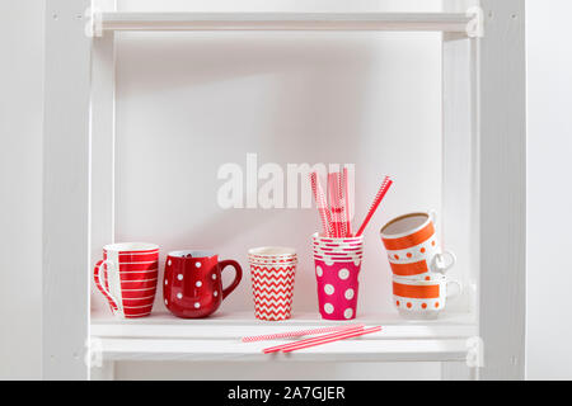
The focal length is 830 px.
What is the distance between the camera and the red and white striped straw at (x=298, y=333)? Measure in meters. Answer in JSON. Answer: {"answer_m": 1.157}
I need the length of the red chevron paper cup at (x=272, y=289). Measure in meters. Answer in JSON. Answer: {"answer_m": 0.105}
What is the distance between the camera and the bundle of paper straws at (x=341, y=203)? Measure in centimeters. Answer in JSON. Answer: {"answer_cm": 120.9}
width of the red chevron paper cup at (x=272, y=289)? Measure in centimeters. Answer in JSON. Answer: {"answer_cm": 5.9}
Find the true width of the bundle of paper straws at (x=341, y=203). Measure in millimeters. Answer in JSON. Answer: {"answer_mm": 101}
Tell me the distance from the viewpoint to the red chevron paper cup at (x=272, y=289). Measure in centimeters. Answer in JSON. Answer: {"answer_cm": 119.8}
